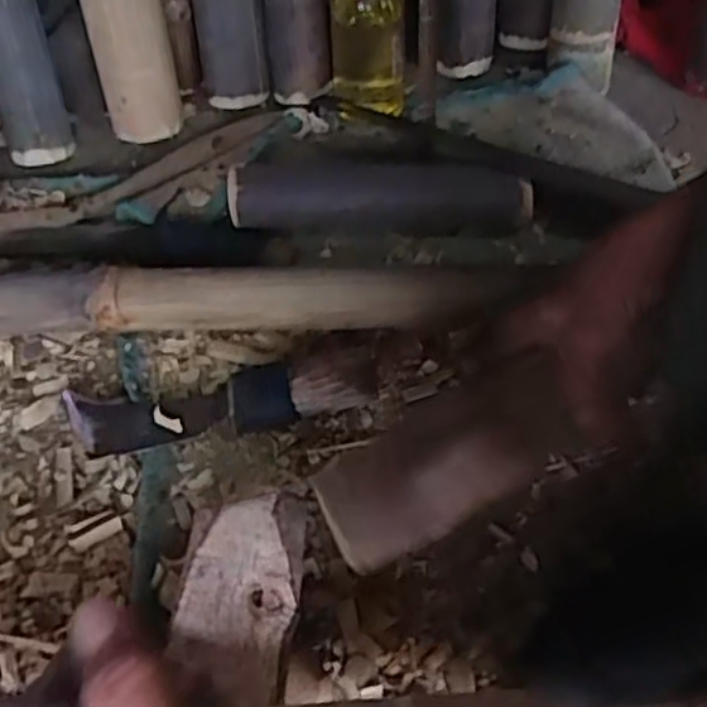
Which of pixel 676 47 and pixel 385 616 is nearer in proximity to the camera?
pixel 385 616

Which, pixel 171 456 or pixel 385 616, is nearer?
pixel 385 616

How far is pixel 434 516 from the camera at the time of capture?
0.499m

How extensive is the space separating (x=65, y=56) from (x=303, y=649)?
697 millimetres

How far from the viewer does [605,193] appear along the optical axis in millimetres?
725

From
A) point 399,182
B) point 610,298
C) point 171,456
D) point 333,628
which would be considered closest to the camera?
point 610,298

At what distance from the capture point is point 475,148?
0.748 meters

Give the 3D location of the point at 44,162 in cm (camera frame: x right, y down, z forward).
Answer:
(-29.1, -18.1, 77.1)

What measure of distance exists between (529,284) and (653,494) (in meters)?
0.181

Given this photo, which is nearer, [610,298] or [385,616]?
[610,298]

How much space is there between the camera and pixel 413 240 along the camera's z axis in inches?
28.58

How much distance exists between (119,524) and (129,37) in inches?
17.15

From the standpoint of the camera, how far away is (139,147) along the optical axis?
78.1cm

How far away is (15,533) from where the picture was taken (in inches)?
23.57

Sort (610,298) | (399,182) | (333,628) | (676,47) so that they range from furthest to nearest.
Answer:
(676,47), (399,182), (333,628), (610,298)

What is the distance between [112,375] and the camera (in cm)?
67.1

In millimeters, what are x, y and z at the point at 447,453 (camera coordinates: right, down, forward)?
(56, 59, 493)

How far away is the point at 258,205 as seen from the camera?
0.703m

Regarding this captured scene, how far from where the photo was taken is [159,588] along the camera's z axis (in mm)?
565

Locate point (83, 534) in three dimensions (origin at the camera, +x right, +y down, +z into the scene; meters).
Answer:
(-0.189, 0.126, 0.596)

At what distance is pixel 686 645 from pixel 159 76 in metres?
0.630

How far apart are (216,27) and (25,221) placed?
0.256 metres

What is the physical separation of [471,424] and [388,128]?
0.366m
